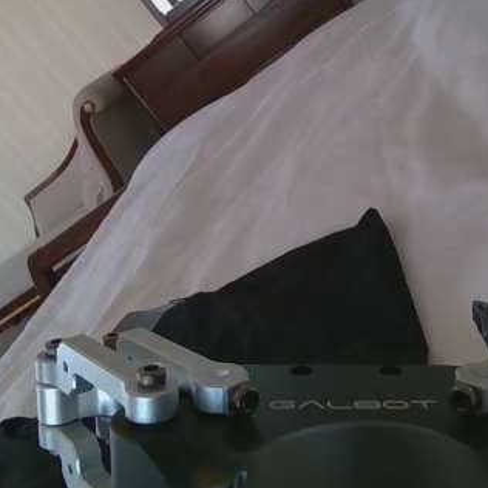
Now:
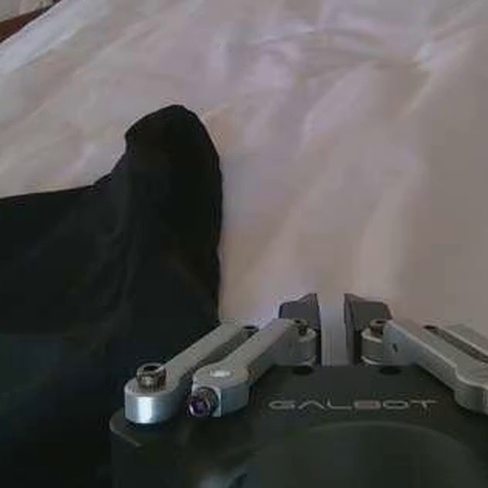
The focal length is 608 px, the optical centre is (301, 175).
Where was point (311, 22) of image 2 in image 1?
[487, 164]
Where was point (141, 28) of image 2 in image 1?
[229, 224]
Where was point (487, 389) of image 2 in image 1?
moved
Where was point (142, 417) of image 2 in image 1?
moved
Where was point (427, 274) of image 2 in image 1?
out of view
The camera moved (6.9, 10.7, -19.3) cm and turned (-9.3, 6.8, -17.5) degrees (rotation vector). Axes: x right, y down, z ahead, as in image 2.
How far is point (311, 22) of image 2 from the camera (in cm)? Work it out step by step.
In image 1: (487, 164)
Lens distortion: small
With the camera's turn undone = (487, 164) rotated by (9.3, -6.8, 17.5) degrees = (422, 112)
Shift in x = 422 - 311 = 111 px
Pixels from centre = 422 - 301 = 121 px
Depth = (focal length * move right - pixels from centre * move ahead) / shift = (608 * 6.9 - 121 * (-19.3)) / 111 = (4195.2 - (-2335.3)) / 111 = 6530.5 / 111 = 58.8 cm
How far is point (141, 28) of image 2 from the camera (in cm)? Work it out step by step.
In image 1: (229, 224)
Lens distortion: small
With the camera's turn undone = (229, 224) rotated by (9.3, -6.8, 17.5) degrees = (158, 91)
Shift in y = 91 - 28 = 63 px
Pixels from centre = 91 - 175 = -84 px
Depth = (focal length * move down - pixels from centre * move ahead) / shift = (608 * 10.7 - (-84) * (-19.3)) / 63 = (6505.6 - 1621.2) / 63 = 4884.4 / 63 = 77.5 cm
